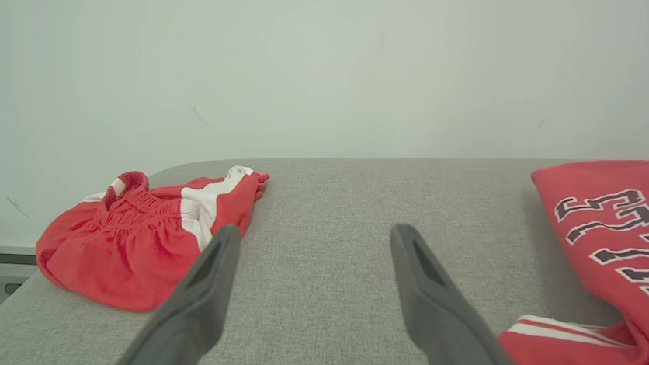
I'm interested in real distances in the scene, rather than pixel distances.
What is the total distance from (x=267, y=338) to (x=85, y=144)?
649 mm

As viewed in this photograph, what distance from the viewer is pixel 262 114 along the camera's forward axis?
65.8cm

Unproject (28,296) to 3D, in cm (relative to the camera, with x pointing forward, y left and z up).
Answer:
(29.0, 24.9, -9.4)

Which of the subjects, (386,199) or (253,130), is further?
(253,130)

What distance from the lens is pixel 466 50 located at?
60.2 cm

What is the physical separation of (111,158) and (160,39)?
0.815ft

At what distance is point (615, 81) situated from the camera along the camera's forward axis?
60.4cm

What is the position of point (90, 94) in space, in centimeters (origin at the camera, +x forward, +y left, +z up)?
(66.4, 41.7, 15.7)

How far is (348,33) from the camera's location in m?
0.604

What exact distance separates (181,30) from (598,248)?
624 mm

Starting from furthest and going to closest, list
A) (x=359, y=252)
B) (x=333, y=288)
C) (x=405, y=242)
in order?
1. (x=359, y=252)
2. (x=333, y=288)
3. (x=405, y=242)

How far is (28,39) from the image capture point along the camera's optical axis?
2.078 feet

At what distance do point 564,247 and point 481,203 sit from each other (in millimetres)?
119

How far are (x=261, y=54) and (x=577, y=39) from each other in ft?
1.570

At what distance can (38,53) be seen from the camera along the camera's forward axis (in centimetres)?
64.2

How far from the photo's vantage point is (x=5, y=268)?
733mm

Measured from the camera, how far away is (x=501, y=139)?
64.8cm

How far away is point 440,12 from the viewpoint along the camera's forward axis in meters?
0.585

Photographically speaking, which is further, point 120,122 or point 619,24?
point 120,122

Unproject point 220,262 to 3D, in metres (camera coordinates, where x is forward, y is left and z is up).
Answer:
(0.090, 0.026, -0.020)

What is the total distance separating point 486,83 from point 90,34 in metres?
0.649

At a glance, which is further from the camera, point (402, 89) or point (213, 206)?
point (402, 89)

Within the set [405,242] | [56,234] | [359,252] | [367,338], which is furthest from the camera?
[56,234]
